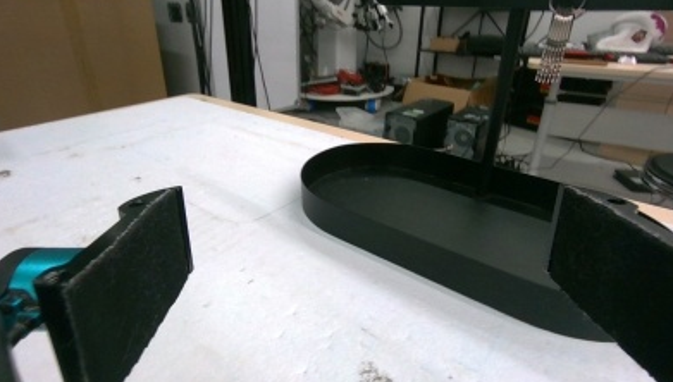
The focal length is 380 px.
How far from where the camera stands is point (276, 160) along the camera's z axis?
0.443 m

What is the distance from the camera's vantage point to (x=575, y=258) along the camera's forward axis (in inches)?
3.30

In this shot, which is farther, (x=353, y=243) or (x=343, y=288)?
(x=353, y=243)

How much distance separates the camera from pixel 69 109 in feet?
5.506

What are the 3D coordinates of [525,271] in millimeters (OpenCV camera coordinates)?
(135, 57, 271)

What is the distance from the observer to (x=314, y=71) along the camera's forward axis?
291.9cm

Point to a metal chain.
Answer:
(556,38)

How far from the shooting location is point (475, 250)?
0.292m

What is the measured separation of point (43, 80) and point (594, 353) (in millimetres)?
2046

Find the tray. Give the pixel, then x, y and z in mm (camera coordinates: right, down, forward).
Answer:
(376, 229), at (29, 28, 275)

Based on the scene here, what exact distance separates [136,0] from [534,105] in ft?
7.116

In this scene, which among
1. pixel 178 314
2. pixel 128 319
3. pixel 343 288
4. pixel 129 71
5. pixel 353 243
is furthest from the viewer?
pixel 129 71

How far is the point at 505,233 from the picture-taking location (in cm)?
31.4

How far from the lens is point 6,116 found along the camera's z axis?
1.537 m

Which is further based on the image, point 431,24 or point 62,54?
point 431,24

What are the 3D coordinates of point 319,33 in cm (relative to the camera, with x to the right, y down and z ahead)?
(-13.1, -119.7, 281.7)

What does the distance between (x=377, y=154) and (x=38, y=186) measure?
35.8 centimetres

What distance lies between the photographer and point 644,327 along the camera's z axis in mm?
66

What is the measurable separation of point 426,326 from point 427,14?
314.2 centimetres
